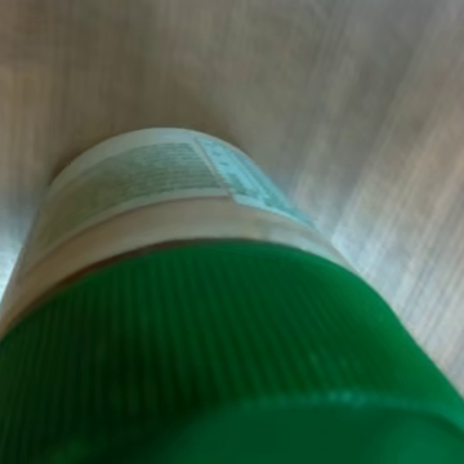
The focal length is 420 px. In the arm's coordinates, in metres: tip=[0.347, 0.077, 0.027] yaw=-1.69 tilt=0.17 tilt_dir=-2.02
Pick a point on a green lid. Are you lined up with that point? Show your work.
Green lid: at (218, 352)
Where the gripper would land: (170, 284)
Error right in the image: about -0.002 m
Error up in the image: about 0.040 m (measured in the arm's xy plane; from this camera angle, the point appears below the landing spot)
Image right, in the arm's axes = (cos(yaw), sin(yaw)) = (cos(-1.69), sin(-1.69)) = (-0.119, -0.993)
Image up, in the arm's axes = (-sin(yaw), cos(yaw)) = (0.993, -0.119)
Move = error right * image right + error up * image up = -0.002 * (-0.119, -0.993) + 0.040 * (0.993, -0.119) = (0.040, -0.003) m
Goal = tip + move = (0.347, 0.077) + (0.040, -0.003) = (0.387, 0.074) m
Distance to move = sqrt(0.040^2 + (-0.003)^2) = 0.040 m
Lined up (within 0.02 m)? 0.040 >= 0.02, so no
